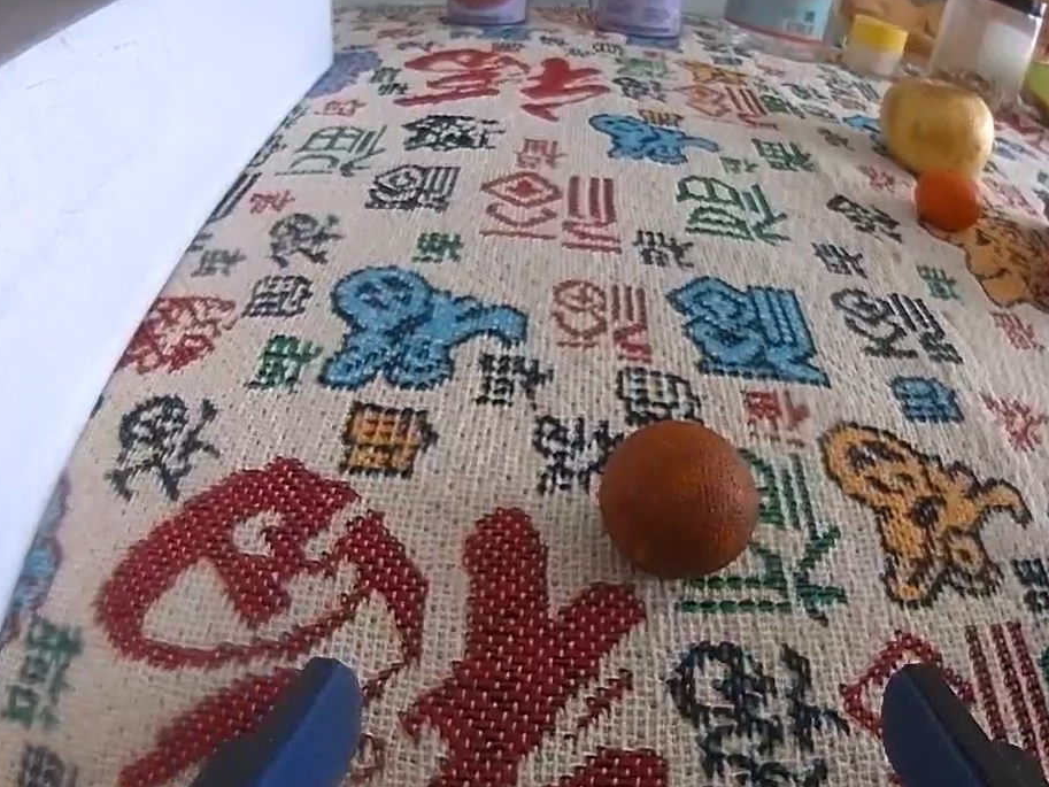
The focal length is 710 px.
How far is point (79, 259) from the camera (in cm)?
14.4
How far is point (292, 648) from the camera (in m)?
0.126
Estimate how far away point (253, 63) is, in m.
0.241
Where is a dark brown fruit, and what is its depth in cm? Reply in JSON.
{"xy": [680, 503], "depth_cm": 13.0}
